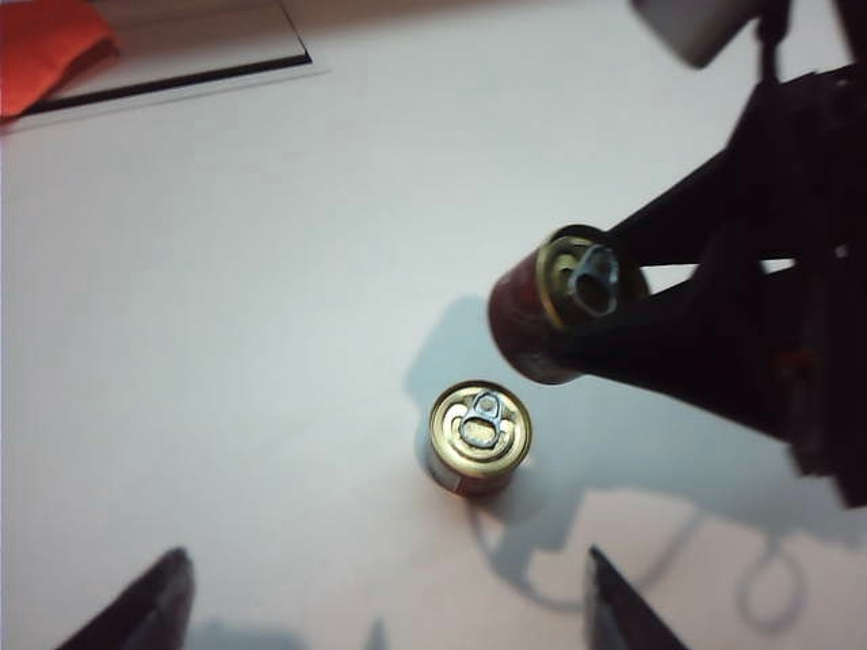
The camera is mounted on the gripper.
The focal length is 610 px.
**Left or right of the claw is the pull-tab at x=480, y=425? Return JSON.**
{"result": "right"}

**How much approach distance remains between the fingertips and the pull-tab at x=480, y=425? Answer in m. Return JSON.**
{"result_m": 0.185}

